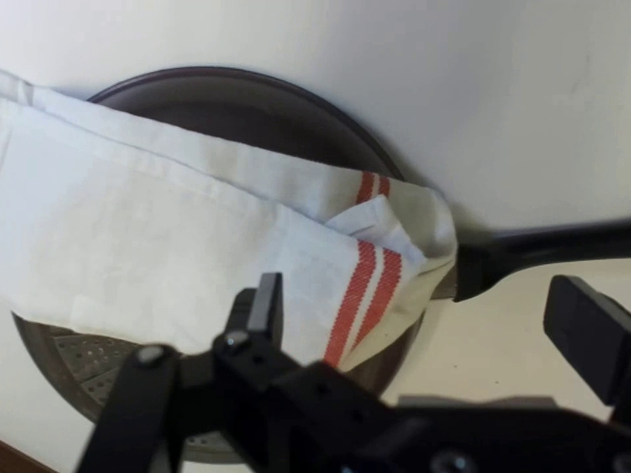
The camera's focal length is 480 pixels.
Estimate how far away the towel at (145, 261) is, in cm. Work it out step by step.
Physical size ≈ 14.4 cm
Opposite edges: (123, 340), (184, 130)
Size in the image = √((184 - 123)² + (340 - 130)²) = 219 px
Depth = focal length · physical size / size in the image = 480 · 14.4 / 219 = 31.6 cm
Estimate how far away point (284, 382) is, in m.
0.093
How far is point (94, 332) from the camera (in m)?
0.318
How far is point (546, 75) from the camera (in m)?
0.338
